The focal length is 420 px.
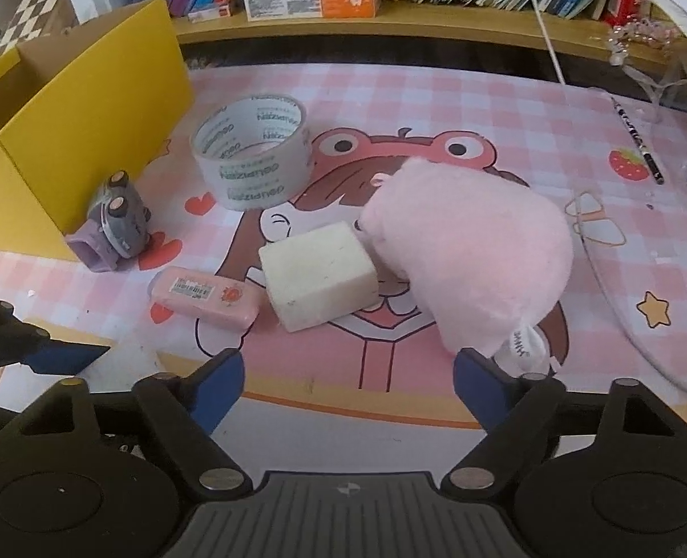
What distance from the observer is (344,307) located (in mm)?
219

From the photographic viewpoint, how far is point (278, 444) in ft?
0.619

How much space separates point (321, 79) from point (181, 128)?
5.56 inches

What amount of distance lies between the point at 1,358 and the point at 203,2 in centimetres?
48.4

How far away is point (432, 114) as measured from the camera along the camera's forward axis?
32.9 cm

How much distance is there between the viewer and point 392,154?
302 mm

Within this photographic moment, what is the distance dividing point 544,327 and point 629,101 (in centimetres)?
29.3

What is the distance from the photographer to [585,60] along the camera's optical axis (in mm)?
367

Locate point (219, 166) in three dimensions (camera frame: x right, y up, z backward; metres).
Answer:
(-0.077, 0.069, -0.250)

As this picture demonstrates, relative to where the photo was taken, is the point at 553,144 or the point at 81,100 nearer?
the point at 81,100

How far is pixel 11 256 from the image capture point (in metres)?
0.282

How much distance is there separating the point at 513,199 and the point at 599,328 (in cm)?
9.9

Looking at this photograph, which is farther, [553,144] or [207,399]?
[553,144]

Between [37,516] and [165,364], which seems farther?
[165,364]

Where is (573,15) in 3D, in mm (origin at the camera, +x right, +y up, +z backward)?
(263, 295, -363)

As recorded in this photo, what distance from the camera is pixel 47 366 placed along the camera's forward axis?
17.0cm

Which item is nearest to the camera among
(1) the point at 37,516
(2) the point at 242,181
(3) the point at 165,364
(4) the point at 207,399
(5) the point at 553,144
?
(1) the point at 37,516

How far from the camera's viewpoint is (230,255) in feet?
0.850

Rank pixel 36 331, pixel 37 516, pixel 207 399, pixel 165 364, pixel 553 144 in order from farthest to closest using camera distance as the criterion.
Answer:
1. pixel 553 144
2. pixel 165 364
3. pixel 36 331
4. pixel 207 399
5. pixel 37 516

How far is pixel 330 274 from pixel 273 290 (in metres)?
0.029

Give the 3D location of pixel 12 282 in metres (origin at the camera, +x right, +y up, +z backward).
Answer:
(-0.265, -0.007, -0.265)

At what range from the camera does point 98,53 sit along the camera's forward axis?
9.38 inches

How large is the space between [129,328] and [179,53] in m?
0.263
